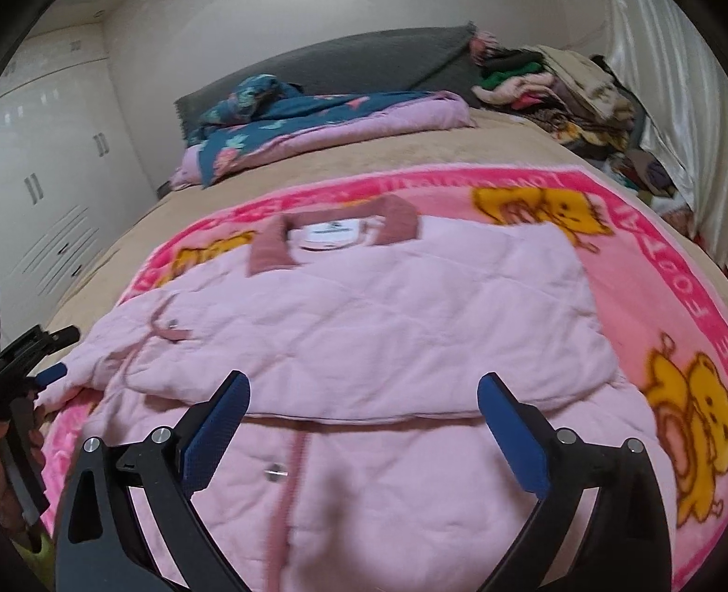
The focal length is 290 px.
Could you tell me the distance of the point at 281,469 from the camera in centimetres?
15.9

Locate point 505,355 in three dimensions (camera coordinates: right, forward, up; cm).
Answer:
(9.2, 16.7, -3.8)

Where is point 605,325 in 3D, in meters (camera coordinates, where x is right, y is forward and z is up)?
(0.233, 0.200, -0.028)

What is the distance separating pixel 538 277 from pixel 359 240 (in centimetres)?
22.7

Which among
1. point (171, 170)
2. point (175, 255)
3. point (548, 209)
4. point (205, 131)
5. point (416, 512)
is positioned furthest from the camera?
point (171, 170)

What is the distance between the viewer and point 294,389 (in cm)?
17.1

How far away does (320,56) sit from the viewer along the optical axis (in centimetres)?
132.9

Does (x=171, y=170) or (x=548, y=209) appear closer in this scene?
(x=548, y=209)

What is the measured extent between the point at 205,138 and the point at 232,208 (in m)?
1.015

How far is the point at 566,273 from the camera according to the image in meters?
0.197

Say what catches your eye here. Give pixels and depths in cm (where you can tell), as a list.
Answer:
- pink bear blanket [669, 279]
- pale pink quilted jacket [366, 316]: 21.2 cm

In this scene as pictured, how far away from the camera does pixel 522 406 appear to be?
0.266 feet

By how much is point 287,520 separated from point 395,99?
131.2cm

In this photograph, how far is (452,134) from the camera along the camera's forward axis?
860mm

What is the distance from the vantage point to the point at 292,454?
0.545 ft

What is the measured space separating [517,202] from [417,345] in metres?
0.343

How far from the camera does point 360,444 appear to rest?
0.537 feet

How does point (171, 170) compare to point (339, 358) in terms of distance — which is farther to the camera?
point (171, 170)
